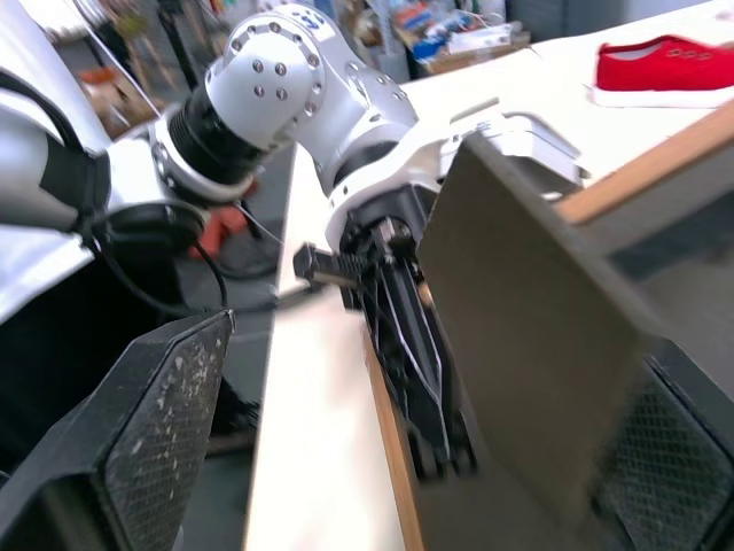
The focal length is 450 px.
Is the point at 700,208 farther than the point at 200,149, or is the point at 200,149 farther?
the point at 200,149

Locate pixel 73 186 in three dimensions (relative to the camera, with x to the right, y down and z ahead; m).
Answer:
(-0.163, -0.051, 0.254)

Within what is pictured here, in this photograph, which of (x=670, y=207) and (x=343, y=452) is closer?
(x=670, y=207)

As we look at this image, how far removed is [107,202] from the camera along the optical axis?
0.849ft

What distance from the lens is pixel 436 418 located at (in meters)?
0.135

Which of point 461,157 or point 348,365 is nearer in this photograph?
point 461,157

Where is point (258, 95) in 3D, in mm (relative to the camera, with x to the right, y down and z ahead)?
(-50, -88, 221)

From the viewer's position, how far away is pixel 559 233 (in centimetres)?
6.7

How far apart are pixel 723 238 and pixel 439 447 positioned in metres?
0.093

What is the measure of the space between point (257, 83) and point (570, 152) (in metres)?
0.146

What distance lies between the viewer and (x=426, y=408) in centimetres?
14.0

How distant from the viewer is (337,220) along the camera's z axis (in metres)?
0.214

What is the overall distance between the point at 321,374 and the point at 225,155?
5.46 inches

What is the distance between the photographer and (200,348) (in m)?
0.082

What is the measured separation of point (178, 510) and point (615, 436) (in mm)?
71

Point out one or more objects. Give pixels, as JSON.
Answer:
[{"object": "stand", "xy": [528, 333]}]

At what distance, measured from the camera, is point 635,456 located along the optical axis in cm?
7.0

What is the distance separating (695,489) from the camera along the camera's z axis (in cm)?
6.1
